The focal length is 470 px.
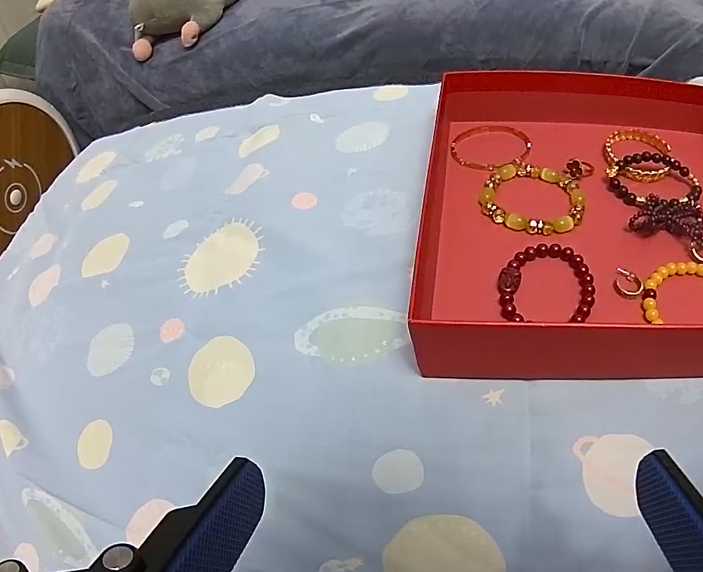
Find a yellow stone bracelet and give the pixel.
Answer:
[532,202]

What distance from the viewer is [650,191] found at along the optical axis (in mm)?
274

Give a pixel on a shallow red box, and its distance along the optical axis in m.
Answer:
[627, 348], 0.177 m

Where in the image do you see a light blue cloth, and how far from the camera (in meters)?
[294,299], 0.283 meters

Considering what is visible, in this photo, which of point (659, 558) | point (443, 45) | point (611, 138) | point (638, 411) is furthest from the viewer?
point (443, 45)

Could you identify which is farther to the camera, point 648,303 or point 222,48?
point 222,48

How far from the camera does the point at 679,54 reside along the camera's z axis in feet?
2.042

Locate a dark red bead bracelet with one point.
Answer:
[547,283]

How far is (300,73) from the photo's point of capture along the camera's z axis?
0.851 metres

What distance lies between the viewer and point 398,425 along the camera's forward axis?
217 millimetres

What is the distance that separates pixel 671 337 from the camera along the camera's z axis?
0.164 m

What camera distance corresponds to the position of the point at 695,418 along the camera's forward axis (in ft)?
0.573

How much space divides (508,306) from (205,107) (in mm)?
903

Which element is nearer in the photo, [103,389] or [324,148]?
[103,389]

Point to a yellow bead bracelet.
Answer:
[694, 291]

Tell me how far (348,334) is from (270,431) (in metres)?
0.068

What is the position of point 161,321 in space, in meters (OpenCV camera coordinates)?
(-0.133, 0.022, 0.303)

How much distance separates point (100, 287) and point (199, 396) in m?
0.163

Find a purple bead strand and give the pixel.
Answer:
[668, 216]

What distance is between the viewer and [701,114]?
28.7 cm

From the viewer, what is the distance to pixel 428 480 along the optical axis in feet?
0.644

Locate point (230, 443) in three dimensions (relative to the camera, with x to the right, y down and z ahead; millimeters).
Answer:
(-67, 81, 233)

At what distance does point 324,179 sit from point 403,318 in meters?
0.148
